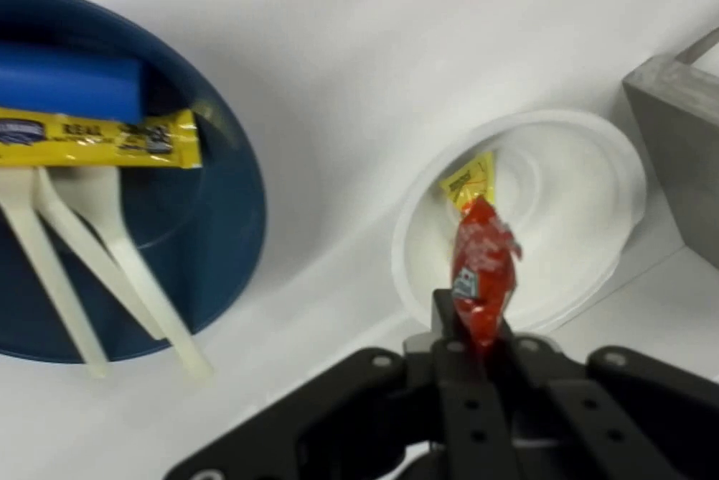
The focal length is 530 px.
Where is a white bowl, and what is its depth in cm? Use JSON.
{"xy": [569, 170], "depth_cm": 31.9}
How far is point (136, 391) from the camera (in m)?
0.38
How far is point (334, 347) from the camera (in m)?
0.40
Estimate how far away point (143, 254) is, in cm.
30.2
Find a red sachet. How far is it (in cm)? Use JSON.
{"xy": [483, 276], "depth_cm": 16.0}
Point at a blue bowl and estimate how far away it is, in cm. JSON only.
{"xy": [192, 210], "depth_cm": 29.9}
